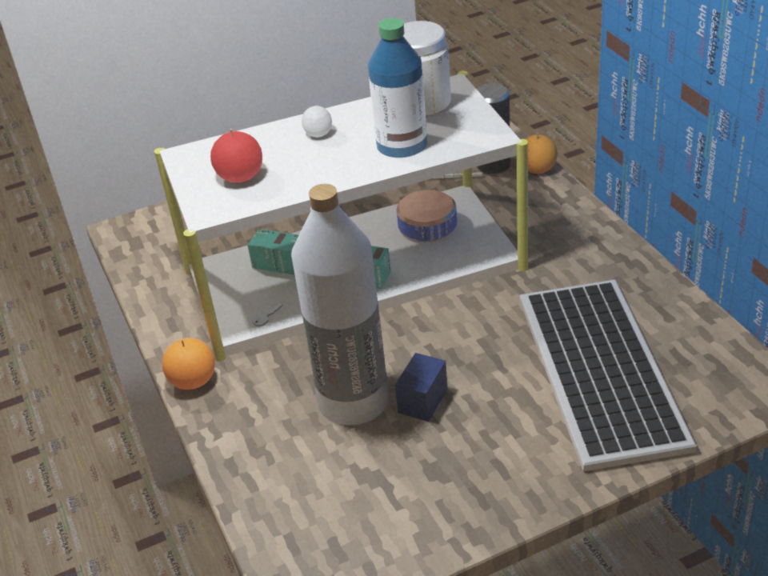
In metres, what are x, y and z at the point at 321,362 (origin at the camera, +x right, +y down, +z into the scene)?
(-0.072, 0.085, 1.278)

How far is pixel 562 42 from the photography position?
3869 mm

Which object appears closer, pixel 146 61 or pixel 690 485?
pixel 146 61

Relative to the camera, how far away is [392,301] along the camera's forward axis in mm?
1486

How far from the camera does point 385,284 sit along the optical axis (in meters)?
1.502

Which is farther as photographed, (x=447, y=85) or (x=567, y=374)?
(x=447, y=85)

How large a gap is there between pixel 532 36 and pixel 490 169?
2358 millimetres

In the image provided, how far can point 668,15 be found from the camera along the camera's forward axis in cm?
173.9

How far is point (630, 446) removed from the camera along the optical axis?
1249 mm

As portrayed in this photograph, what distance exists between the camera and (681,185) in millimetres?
1867

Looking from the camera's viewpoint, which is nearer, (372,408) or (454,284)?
(372,408)

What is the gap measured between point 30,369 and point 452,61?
1814mm

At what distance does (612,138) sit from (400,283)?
705 mm

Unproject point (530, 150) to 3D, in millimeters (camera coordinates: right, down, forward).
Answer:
(219, -207, 1667)

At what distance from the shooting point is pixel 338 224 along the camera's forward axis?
1.177m

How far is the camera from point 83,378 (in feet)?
9.068

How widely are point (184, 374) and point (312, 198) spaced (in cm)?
33.4

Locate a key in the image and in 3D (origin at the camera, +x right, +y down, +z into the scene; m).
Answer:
[264, 318], at (-0.157, 0.039, 1.465)
